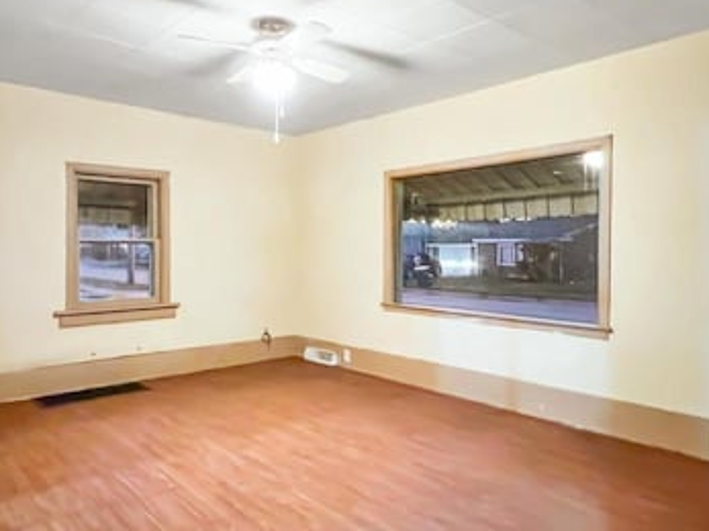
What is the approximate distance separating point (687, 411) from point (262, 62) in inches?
133

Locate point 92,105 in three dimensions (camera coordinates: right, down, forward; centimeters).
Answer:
(-231, -141, 491)

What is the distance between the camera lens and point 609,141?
4.00 metres

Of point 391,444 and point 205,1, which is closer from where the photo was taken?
point 205,1

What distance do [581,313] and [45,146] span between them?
4.48 m

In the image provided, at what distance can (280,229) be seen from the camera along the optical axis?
6.41 m

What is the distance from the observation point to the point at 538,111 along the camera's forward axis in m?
4.38

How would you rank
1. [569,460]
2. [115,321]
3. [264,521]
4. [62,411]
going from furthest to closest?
[115,321] → [62,411] → [569,460] → [264,521]

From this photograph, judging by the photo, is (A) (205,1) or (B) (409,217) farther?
(B) (409,217)

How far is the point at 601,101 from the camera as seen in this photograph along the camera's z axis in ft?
13.2

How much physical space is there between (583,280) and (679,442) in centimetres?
122

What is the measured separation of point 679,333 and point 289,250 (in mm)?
3995

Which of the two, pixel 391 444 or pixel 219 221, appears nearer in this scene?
pixel 391 444

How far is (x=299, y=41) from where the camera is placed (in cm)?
364

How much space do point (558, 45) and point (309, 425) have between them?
3075 mm

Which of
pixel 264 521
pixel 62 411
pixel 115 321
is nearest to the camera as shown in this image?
pixel 264 521

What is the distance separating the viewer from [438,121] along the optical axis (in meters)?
5.11

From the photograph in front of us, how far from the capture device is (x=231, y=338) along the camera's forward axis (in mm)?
5990

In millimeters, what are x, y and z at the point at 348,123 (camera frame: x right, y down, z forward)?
(-81, -1463, 5902)

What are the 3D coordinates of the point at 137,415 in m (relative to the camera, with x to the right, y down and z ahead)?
(-1.66, 1.14, 4.24)

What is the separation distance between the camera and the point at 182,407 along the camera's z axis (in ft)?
14.7

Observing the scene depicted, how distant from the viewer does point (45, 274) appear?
4.69 meters

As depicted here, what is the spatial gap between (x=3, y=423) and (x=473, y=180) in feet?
13.6
